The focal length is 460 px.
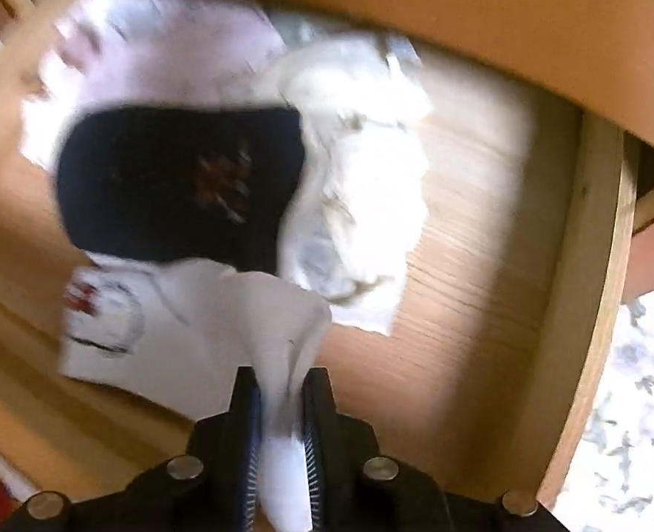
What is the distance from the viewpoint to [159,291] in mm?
224

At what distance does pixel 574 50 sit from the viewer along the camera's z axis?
0.431 feet

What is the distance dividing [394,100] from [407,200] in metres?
0.065

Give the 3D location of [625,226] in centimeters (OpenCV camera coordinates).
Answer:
(13.4, -1.7, 17.0)

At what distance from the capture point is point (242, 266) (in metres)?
0.232

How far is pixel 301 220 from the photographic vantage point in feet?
0.733

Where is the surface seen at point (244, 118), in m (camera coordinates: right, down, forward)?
(-0.044, -0.081, 0.239)

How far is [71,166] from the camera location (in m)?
0.243

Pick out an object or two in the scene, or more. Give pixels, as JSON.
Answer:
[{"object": "white sock", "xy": [194, 323]}]

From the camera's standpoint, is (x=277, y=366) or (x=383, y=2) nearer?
(x=277, y=366)

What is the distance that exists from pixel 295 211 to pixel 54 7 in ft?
0.775

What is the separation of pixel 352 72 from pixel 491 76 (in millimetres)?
108

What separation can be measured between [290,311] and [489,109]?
22.1 cm

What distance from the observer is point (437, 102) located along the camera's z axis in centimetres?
27.5

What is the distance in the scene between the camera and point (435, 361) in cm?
23.2

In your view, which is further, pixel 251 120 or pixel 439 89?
pixel 439 89

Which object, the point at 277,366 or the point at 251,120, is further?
the point at 251,120

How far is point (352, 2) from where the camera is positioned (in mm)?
157
